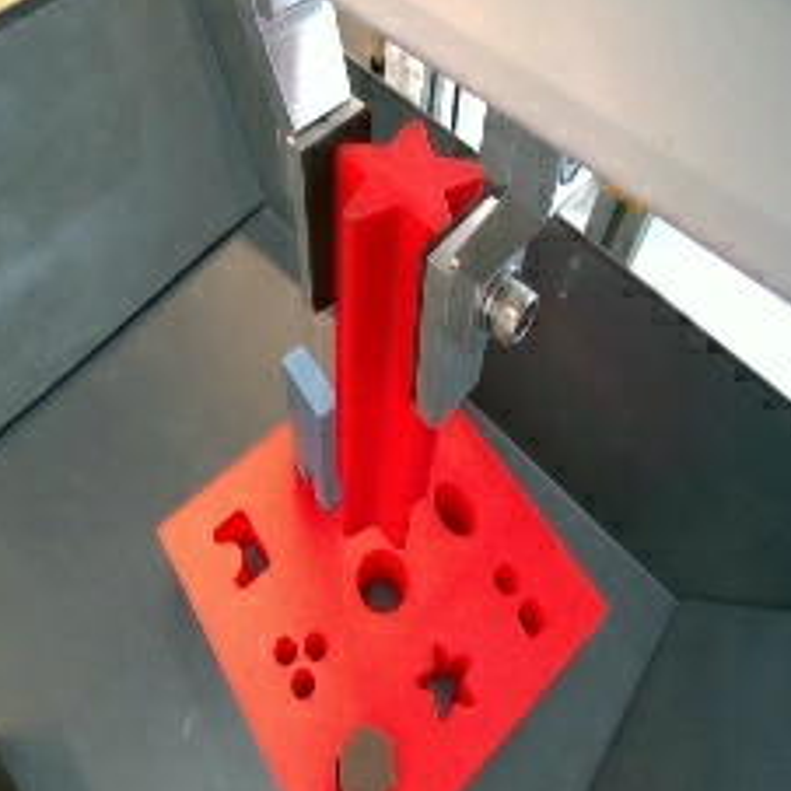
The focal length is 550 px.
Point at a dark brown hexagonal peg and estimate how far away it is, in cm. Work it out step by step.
Position in the image: (365, 764)
Edges: (337, 771), (393, 771)
Span in the image = 393 - 337 = 56 px
Physical span ≈ 3.0 cm
Distance = focal length · physical span / span in the image = 550 · 3.0 / 56 = 29.5 cm
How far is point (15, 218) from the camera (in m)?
0.472
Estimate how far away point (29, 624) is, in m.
0.415
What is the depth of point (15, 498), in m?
0.454
